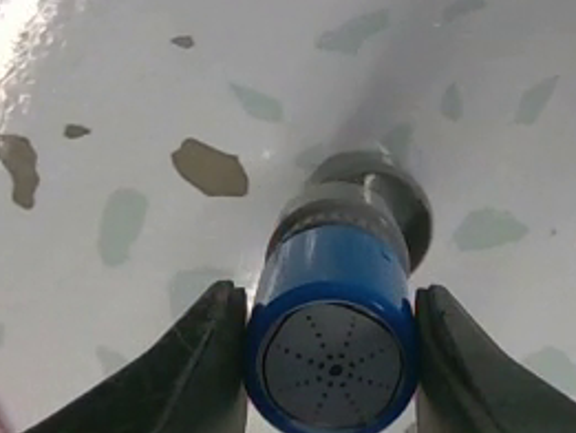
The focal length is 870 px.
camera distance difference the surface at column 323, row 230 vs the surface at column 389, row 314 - 1.3 in
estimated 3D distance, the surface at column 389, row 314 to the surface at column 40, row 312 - 5.2 in
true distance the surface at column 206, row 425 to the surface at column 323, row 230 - 3.0 in
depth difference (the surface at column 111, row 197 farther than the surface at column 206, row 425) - 5.3 in
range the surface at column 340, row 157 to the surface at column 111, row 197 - 2.3 in
